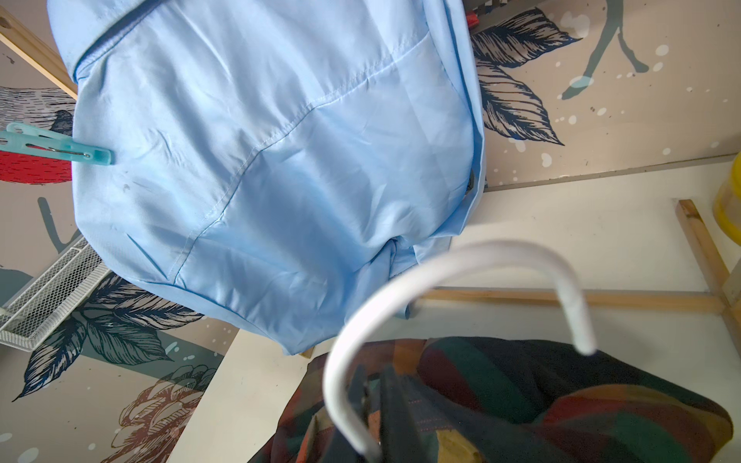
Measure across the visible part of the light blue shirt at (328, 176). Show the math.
Actual size ≈ 40.2 cm
Endpoints: (73, 176), (483, 176)
Size in the image = 483 - 73 = 410 px
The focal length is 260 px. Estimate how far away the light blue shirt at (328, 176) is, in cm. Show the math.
Distance = focal length * actual size / size in the image = 260 * 40.2 / 410 = 25.5 cm
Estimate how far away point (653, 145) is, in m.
0.43
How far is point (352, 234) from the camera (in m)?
0.38
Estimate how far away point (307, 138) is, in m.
0.26
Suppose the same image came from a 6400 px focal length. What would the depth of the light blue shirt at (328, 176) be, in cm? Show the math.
Distance = focal length * actual size / size in the image = 6400 * 40.2 / 410 = 627.5 cm
